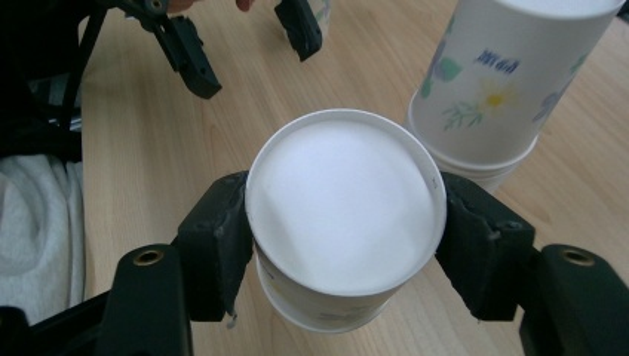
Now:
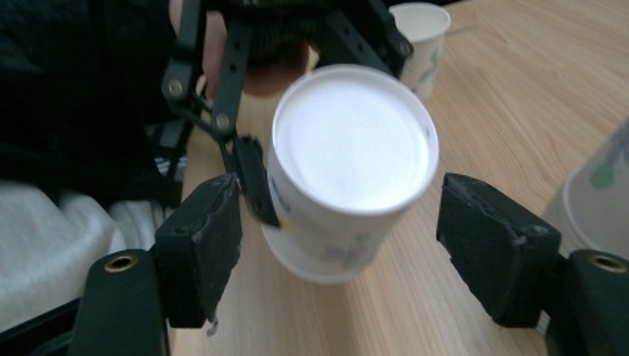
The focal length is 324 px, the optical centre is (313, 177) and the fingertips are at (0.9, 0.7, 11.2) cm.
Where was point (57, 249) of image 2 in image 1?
out of view
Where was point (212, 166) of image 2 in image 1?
[115, 108]
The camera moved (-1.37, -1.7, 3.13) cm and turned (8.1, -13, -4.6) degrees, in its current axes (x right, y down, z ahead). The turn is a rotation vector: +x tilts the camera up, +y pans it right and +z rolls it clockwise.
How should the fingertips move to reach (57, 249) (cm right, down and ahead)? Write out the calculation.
In image 1: out of view, so can't triangulate
Depth by eye ≈ 23.7 cm
Right of the camera ≈ -19.0 cm
Down from the camera ≈ 5.4 cm
Offset = (right, down, depth) - fingertips = (-19.0, 5.4, 23.7) - (0.9, 0.7, 11.2) = (-19.9, 4.7, 12.5) cm
Between the fingers? no
